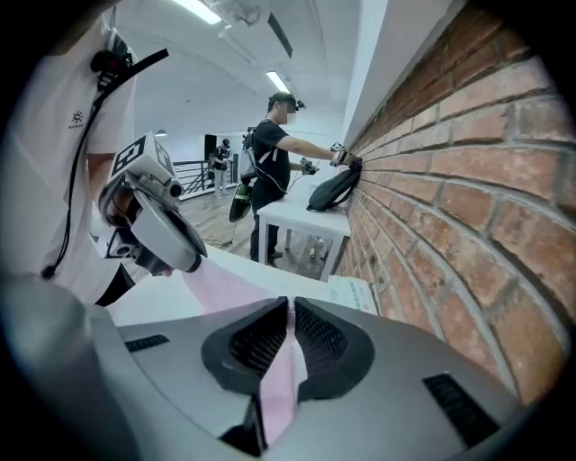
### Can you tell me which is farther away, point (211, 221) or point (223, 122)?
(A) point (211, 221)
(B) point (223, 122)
(B)

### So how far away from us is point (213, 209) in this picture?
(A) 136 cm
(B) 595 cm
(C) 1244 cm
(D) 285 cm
(D)

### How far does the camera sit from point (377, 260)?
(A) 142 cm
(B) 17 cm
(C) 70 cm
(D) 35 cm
(D)

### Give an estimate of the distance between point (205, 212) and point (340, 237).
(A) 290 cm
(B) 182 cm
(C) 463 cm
(A)

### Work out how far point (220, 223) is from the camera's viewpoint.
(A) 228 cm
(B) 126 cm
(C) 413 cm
(A)

